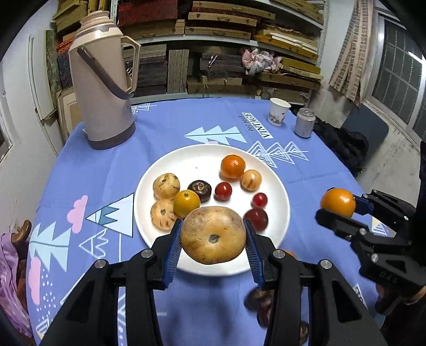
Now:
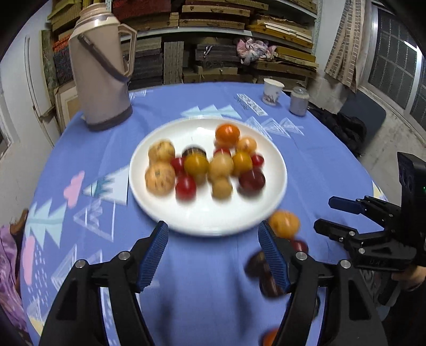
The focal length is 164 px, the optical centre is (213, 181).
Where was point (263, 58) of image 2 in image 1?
[268, 70]
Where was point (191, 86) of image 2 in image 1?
[195, 100]
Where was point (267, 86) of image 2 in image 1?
[274, 107]
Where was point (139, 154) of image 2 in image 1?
[144, 186]
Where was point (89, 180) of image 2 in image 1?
[92, 207]
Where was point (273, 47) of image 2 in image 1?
[279, 58]
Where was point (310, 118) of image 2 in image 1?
[315, 139]
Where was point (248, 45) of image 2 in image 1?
[253, 55]
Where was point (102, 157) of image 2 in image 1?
[104, 181]
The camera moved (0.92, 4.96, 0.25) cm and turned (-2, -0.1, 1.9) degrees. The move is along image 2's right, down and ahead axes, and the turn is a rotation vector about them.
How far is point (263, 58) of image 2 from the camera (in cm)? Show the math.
Match in image 1: (268, 70)
Lens distortion: too large to triangulate
Depth by eye ≈ 106.7 cm
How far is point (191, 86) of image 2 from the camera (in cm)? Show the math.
Match in image 1: (195, 100)
Lens distortion: too large to triangulate
Depth by eye ≈ 57.4 cm
